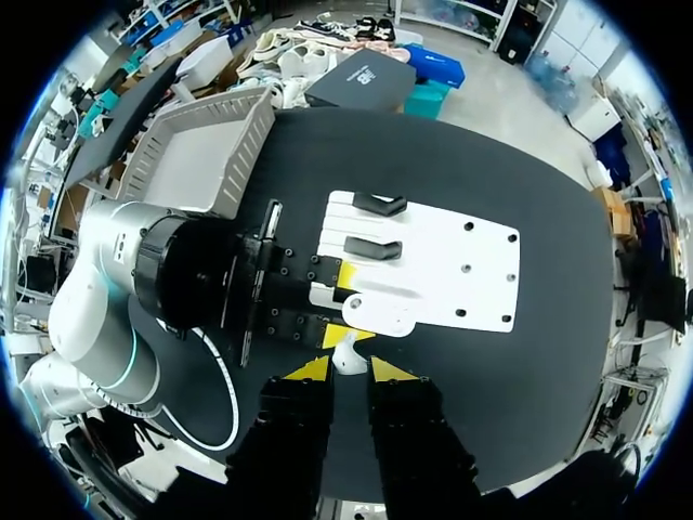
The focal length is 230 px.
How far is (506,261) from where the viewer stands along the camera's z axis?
28.3 cm

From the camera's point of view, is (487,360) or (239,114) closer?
(487,360)

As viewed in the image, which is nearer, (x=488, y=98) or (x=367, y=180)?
(x=367, y=180)

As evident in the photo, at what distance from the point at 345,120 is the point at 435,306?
0.334 m

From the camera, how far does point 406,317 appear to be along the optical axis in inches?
5.77

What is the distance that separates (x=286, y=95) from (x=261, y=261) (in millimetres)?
731

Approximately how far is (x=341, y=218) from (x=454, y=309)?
0.196 meters

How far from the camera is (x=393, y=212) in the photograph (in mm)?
279

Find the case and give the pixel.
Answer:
[379, 315]

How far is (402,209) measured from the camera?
267 millimetres

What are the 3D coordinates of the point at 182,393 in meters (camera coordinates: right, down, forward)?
(-0.317, 0.229, 0.296)

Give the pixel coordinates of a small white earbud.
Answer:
(349, 354)

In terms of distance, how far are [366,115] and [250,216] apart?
10.37 inches

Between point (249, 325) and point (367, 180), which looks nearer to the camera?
point (249, 325)

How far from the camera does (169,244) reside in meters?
0.088

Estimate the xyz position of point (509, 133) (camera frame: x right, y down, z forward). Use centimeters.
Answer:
(116.5, -101.9, 114.8)

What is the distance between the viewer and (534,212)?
11.69 inches

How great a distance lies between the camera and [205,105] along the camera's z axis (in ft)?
0.972

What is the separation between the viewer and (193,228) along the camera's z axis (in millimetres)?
109
